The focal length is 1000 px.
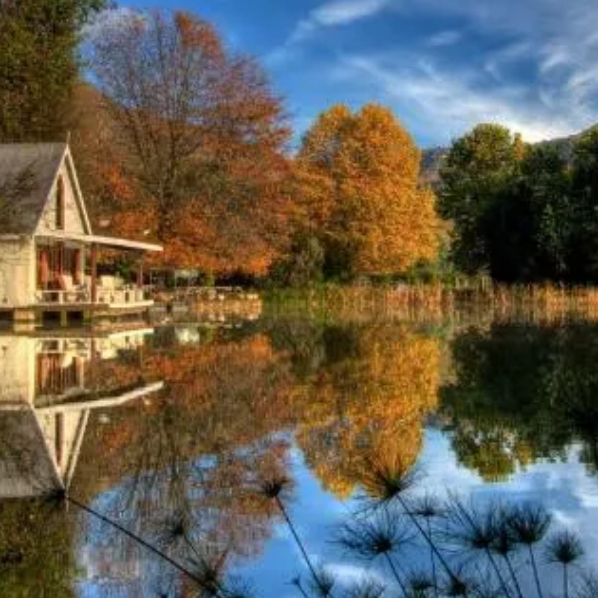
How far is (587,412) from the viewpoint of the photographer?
260 cm

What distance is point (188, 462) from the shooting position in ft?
25.7

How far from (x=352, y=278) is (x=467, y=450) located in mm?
39516

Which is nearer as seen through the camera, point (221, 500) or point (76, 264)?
point (221, 500)

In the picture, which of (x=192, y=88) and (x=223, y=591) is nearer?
(x=223, y=591)

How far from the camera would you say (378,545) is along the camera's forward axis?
2539 mm

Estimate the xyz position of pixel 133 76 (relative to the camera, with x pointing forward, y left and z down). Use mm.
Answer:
(38970, 6401, -8638)

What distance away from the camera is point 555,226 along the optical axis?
138 feet

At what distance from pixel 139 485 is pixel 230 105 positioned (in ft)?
108

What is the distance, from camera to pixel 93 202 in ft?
131

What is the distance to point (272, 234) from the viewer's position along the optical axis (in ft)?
128

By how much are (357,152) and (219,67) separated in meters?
10.7

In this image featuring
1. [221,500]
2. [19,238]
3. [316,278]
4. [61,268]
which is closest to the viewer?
[221,500]

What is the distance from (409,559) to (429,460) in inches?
115

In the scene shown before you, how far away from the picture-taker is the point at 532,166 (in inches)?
1909

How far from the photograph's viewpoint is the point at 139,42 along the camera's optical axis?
127ft

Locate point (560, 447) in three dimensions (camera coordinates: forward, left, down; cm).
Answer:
(870, -229, 129)

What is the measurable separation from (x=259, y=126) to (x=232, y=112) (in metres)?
1.14

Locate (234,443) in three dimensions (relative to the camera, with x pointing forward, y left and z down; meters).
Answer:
(8.74, 0.55, 1.23)

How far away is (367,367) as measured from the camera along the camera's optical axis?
15.5 m

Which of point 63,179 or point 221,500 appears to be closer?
point 221,500

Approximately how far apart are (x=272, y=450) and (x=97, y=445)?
1.47 meters

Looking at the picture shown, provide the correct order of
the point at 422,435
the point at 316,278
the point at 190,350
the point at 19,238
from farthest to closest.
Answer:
the point at 316,278
the point at 19,238
the point at 190,350
the point at 422,435
